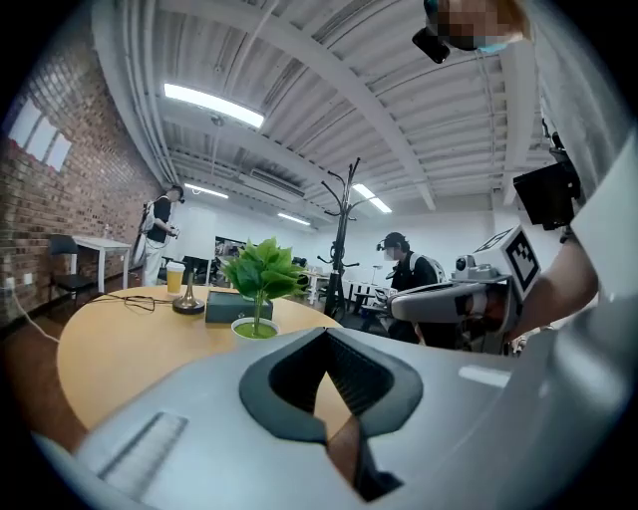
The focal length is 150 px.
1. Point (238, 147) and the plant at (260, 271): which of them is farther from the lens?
point (238, 147)
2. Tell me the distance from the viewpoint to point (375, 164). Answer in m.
2.49
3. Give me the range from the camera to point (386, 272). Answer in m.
3.71
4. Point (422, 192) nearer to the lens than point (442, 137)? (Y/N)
N
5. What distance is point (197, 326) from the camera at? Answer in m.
0.37
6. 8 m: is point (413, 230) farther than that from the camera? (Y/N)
N
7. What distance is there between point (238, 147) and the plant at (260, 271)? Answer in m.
3.38
